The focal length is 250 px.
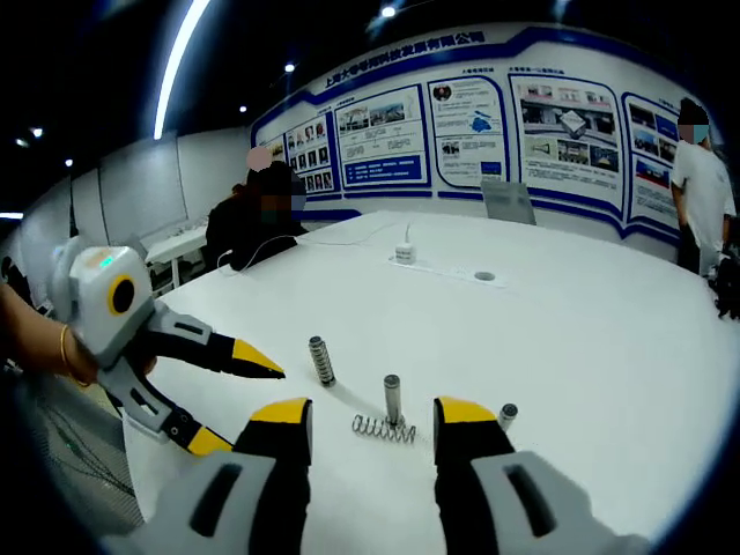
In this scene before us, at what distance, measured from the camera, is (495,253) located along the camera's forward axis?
20.93 inches

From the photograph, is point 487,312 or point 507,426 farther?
point 487,312

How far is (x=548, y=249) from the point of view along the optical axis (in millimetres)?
536

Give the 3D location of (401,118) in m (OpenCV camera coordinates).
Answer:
(0.270, -1.649, 1.975)

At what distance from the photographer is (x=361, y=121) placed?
2262 millimetres

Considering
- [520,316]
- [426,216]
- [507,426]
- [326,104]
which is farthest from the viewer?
[326,104]

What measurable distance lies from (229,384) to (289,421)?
21.8cm

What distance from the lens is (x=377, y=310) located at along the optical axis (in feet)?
1.18

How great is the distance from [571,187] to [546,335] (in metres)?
1.91

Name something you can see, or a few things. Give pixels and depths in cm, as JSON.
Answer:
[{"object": "loose spring", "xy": [384, 429], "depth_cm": 18.0}, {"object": "bare pin", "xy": [393, 400], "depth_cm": 16.6}]

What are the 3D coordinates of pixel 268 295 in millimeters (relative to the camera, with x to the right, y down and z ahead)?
(-206, 19, 444)

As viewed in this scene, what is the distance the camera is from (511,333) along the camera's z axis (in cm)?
27.1

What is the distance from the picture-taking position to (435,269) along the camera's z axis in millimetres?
471

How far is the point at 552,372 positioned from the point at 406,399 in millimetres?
162

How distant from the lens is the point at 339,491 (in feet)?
0.42

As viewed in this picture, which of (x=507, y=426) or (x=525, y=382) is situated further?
(x=525, y=382)

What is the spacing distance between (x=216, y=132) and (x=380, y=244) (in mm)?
4841

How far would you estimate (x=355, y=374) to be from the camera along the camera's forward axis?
246mm
